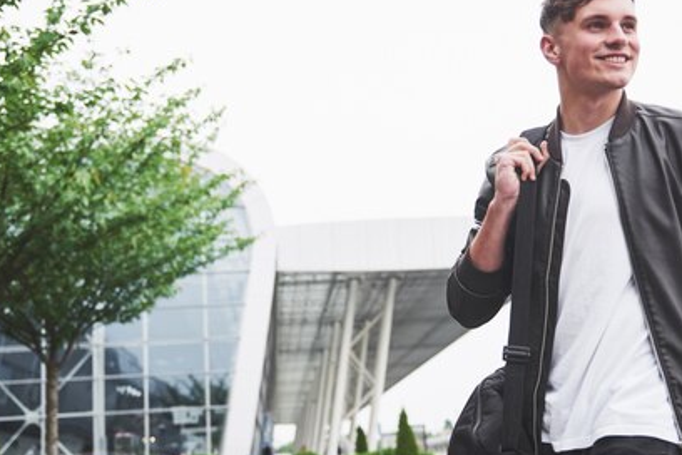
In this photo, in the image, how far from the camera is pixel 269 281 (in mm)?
32405

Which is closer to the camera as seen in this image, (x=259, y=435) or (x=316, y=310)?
(x=259, y=435)

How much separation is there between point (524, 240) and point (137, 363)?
30.1m

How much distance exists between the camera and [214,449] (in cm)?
3085

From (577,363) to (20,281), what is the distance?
13.3 meters

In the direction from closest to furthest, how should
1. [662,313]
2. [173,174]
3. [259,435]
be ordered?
1. [662,313]
2. [173,174]
3. [259,435]

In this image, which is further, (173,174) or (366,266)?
(366,266)

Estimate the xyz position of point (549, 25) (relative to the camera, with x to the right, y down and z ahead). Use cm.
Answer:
(49, -48, 240)

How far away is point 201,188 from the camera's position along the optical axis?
17.1m

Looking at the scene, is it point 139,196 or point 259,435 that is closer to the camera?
point 139,196

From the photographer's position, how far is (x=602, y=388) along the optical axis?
2069 mm

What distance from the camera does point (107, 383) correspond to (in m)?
31.0

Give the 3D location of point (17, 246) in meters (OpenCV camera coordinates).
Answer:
(-4.24, 0.26, 13.36)

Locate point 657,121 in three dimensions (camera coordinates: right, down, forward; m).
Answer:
(0.74, -0.25, 2.34)

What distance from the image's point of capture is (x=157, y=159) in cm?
1460

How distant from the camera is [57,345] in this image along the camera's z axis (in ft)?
57.0

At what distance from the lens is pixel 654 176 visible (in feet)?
7.34

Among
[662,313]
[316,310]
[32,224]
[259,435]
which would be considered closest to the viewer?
[662,313]

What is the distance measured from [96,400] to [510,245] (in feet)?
97.9

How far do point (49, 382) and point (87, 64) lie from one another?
598cm

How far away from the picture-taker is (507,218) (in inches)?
92.3

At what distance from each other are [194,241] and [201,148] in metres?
1.65

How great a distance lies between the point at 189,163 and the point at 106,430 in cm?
1656
